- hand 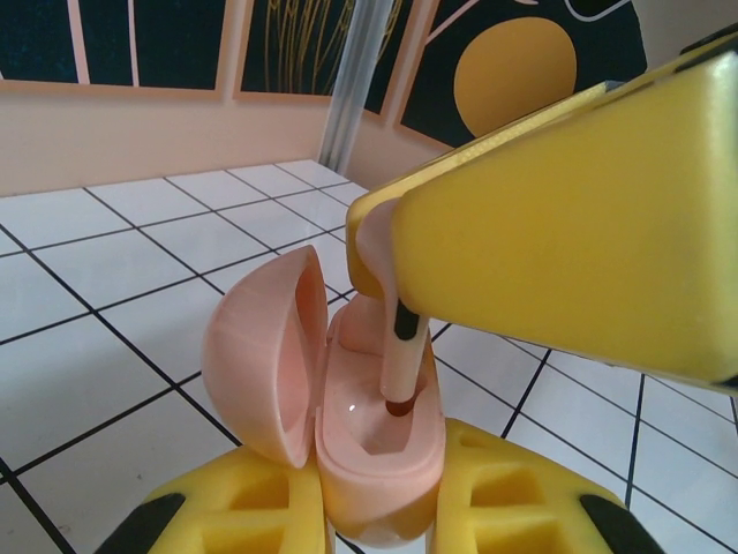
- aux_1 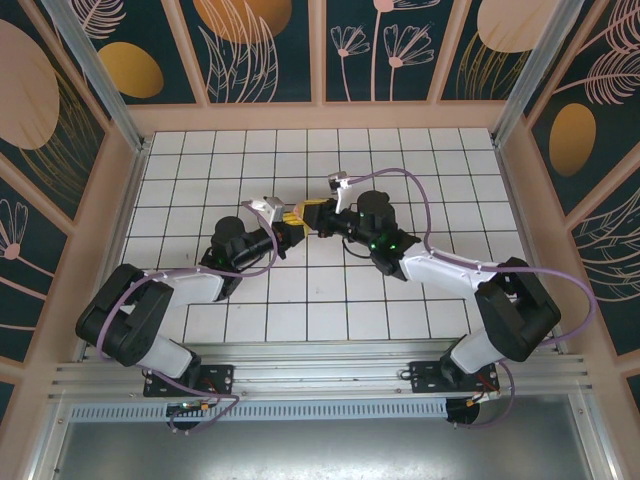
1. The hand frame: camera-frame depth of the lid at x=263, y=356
6.4 centimetres.
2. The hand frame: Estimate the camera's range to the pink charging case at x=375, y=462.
6.5 centimetres.
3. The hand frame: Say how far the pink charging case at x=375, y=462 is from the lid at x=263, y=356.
2.2 centimetres.
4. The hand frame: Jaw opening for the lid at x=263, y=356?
2.1 centimetres.
